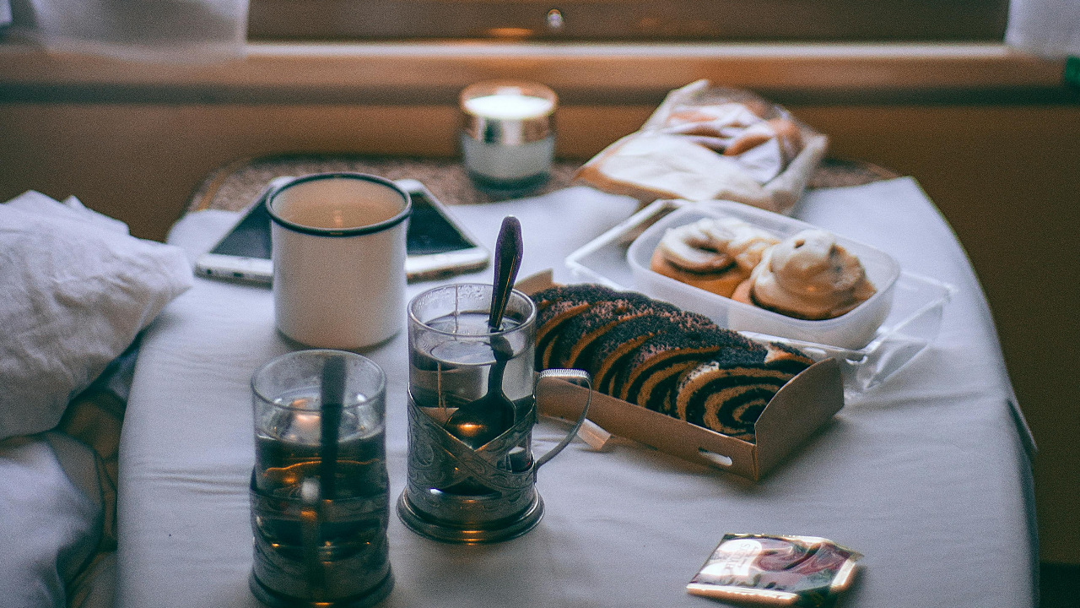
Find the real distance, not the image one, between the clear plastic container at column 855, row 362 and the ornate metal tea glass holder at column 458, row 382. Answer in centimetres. 22.8cm
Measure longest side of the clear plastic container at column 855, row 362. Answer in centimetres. 20.3cm
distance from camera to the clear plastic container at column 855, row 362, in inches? 29.1in
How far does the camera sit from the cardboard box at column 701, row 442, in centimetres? 68.7cm
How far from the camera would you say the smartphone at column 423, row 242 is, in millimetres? 873mm
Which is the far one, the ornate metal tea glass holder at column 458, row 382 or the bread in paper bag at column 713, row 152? the bread in paper bag
